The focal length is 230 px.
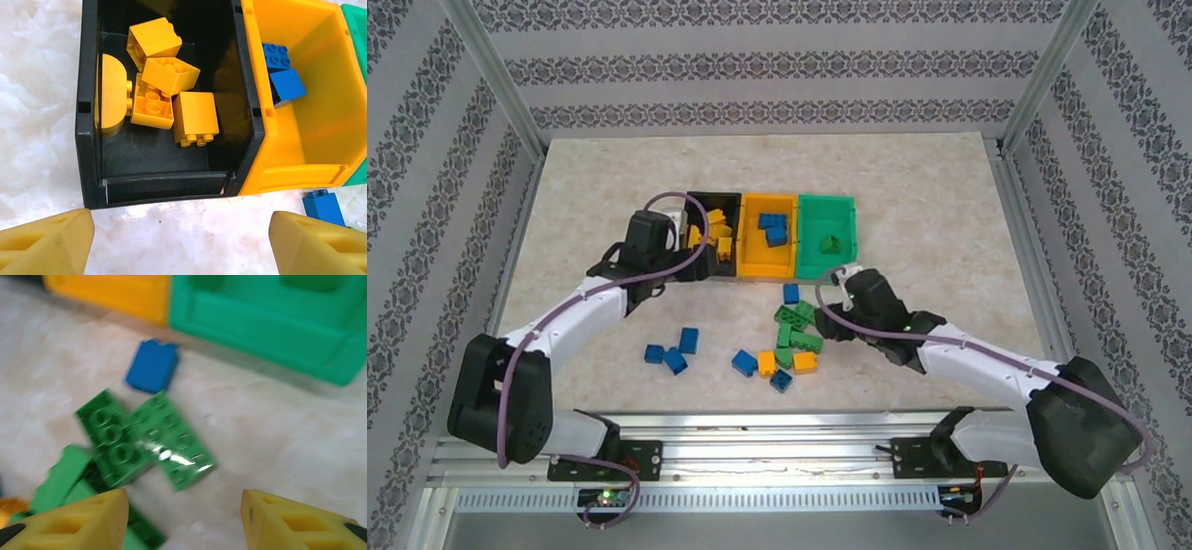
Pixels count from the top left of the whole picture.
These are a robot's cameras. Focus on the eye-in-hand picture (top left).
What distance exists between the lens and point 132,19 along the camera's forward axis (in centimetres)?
21.3

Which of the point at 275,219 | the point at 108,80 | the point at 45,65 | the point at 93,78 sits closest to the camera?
the point at 275,219

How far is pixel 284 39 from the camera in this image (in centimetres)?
25.4

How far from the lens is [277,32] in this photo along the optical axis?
0.242 meters

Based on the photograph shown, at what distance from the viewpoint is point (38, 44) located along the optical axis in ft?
0.672

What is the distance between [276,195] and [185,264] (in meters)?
0.118

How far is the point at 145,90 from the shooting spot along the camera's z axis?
198 millimetres

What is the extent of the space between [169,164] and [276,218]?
5.09 inches

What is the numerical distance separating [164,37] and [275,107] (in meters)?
0.146

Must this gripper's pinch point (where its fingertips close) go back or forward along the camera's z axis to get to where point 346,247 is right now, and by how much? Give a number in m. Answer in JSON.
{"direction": "back", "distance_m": 0.023}

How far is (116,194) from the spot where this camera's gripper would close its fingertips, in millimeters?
76

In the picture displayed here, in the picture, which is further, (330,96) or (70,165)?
(330,96)

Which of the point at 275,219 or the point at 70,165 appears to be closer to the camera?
the point at 275,219

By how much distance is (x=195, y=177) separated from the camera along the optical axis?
0.168 meters

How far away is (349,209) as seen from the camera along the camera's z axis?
0.858ft

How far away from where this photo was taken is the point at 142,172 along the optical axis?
200 millimetres

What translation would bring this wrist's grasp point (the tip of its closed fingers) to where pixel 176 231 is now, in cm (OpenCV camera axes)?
(-0.4, 4.7, 10.4)

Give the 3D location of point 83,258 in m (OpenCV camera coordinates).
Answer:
(-0.037, 0.046, 0.087)

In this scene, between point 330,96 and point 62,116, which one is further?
point 330,96

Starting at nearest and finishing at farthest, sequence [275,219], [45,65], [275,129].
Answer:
[275,219] < [275,129] < [45,65]

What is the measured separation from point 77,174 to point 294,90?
0.743 ft

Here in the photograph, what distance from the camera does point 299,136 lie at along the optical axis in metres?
0.263

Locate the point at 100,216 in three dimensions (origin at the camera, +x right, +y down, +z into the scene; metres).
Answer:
(-0.065, 0.063, 0.183)

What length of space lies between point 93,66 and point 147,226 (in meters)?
0.133

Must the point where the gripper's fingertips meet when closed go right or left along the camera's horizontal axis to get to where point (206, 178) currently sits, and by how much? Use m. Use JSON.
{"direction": "right", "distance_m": 0.019}

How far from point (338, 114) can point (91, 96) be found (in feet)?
0.744

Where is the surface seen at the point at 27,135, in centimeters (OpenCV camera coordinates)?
(-12.5, -0.4, 18.3)
